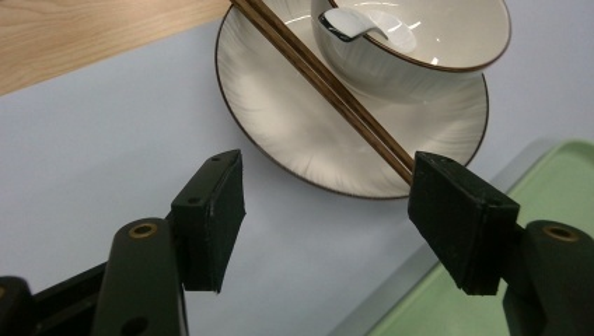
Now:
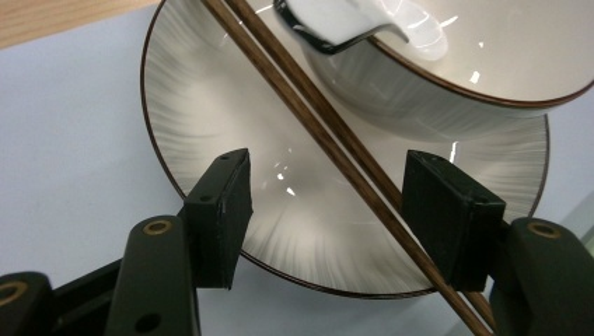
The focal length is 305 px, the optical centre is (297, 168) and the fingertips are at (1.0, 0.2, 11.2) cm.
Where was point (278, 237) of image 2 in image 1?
[310, 171]
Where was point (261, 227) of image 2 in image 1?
[299, 164]
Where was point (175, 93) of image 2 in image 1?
[233, 81]
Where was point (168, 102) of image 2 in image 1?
[232, 88]
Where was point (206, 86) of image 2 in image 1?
[251, 77]
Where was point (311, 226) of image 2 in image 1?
[331, 164]
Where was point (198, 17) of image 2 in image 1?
[242, 30]
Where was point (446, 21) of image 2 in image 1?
[412, 25]
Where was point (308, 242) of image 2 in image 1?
[331, 174]
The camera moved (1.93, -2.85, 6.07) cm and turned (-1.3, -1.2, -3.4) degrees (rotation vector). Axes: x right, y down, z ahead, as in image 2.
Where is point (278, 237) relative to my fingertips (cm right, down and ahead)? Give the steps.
Match in image 1: (310, 171)
Lens distortion: small
Corrected for the turn = (310, 171) rotated by (1.3, 1.2, 3.4) degrees = (316, 165)
Shift in y = 165 - 237 = -72 px
Pixels from centre = 165 - 168 = -3 px
Depth = (focal length * move down - pixels from centre * move ahead) / shift = (305 * (-2.85) - (-3) * 6.07) / (-72) = (-869.25 - (-18.21)) / (-72) = -851.04 / (-72) = 11.8 cm
Right of the camera = (x - centre x) * depth / focal length = (278 - 297) * 11.8 / 305 = -0.7 cm
Down from the camera = (y - centre y) * depth / focal length = (237 - 168) * 11.8 / 305 = 2.7 cm
Offset = (right, down, depth) - fingertips = (-0.7, 2.7, 11.8) - (1.0, 0.2, 11.2) = (-1.7, 2.5, 0.6) cm
Would closing now pinch that exact spot? no
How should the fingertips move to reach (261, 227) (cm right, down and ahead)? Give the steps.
Match in image 1: (299, 164)
Lens distortion: small
Corrected for the turn = (299, 164) rotated by (1.3, 1.2, 3.4) degrees = (306, 157)
Shift in y = 157 - 227 = -70 px
Pixels from centre = 157 - 168 = -11 px
Depth = (focal length * move down - pixels from centre * move ahead) / shift = (305 * (-2.85) - (-11) * 6.07) / (-70) = (-869.25 - (-66.77)) / (-70) = -802.48 / (-70) = 11.5 cm
Right of the camera = (x - centre x) * depth / focal length = (261 - 297) * 11.5 / 305 = -1.4 cm
Down from the camera = (y - centre y) * depth / focal length = (227 - 168) * 11.5 / 305 = 2.2 cm
Offset = (right, down, depth) - fingertips = (-1.4, 2.2, 11.5) - (1.0, 0.2, 11.2) = (-2.4, 2.0, 0.3) cm
Would closing now pinch that exact spot? no
